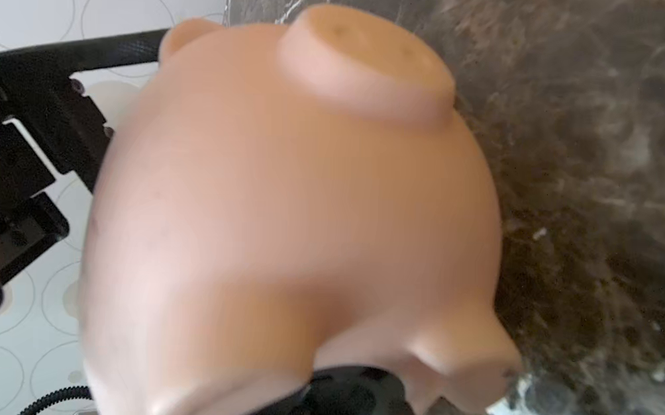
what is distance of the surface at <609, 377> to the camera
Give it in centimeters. 9.6
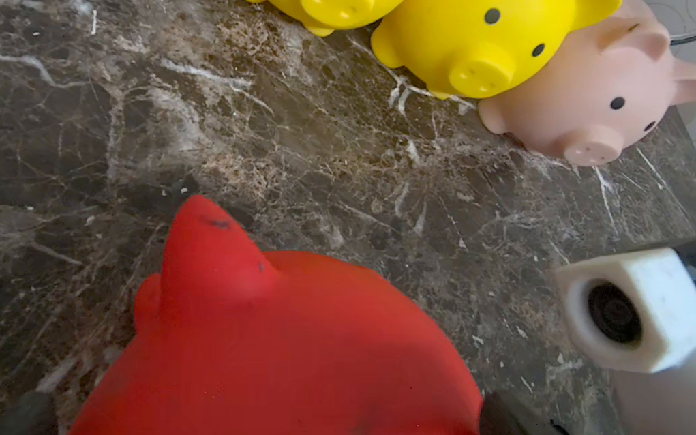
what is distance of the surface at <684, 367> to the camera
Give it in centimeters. 16.5
